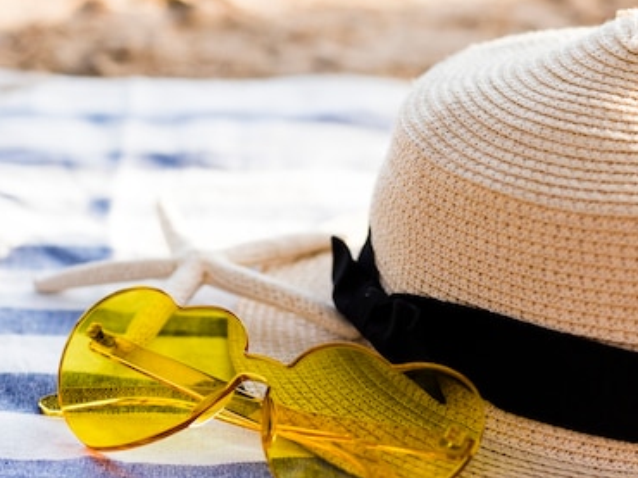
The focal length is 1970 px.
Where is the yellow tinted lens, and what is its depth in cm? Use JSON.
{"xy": [368, 433], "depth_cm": 56.3}
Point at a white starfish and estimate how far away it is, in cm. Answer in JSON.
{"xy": [218, 271], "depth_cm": 63.6}
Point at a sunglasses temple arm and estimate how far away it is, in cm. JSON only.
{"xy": [178, 380], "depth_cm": 58.4}
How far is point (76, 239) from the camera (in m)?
0.718
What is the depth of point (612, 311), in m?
0.540
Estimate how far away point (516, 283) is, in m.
0.551
